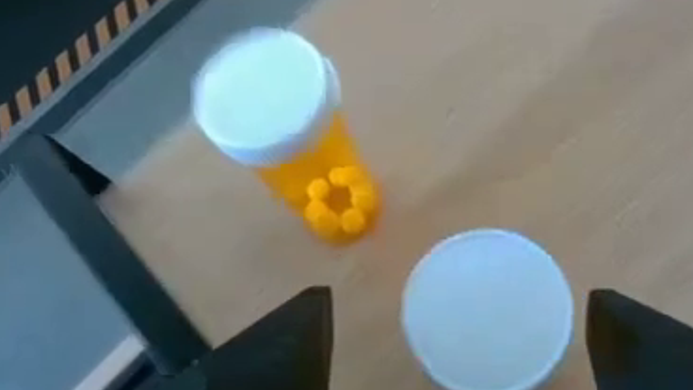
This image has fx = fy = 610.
> Describe the move, relative to the hand, that would put the fingertips at the orange bottle located at column 285, row 127.
A. 3 cm to the left, 3 cm up and 1 cm forward
B. 3 cm to the left, 3 cm down and 1 cm forward
C. 3 cm to the right, 3 cm down and 1 cm forward
D. 3 cm to the right, 3 cm up and 1 cm forward
A
> Determine the lateral and vertical displacement of the end effector required to align it with the white-capped bottle located at column 486, row 311 in the end effector's frame. A rough figure will do.
0 cm to the right and 1 cm up
